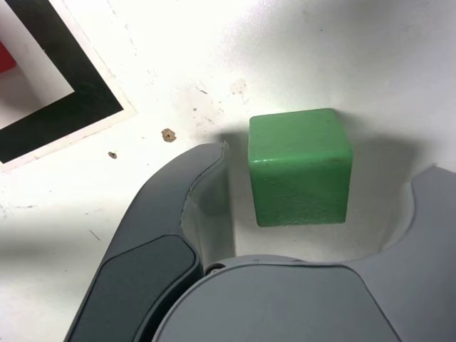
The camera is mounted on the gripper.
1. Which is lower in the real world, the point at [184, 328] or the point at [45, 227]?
It's the point at [45, 227].
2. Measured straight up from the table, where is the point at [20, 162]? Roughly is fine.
Its height is 0 centimeters.
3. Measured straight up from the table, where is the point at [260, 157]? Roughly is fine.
Its height is 4 centimeters.
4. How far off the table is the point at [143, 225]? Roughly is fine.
It's 8 centimeters up.
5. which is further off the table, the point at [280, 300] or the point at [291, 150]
The point at [280, 300] is higher.
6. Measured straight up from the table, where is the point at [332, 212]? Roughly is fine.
Its height is 5 centimeters.
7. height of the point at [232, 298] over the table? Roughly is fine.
Its height is 10 centimeters.
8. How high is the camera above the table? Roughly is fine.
It's 13 centimeters up.
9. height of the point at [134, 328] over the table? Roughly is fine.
Its height is 11 centimeters.
